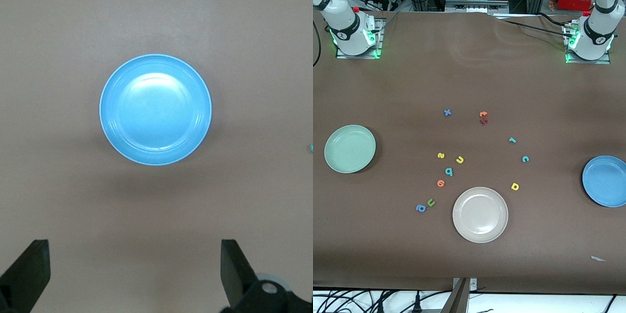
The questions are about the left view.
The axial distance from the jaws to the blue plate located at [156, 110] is 37.9 cm.
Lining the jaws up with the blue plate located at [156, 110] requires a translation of 1.4 cm right and 7.6 cm up.
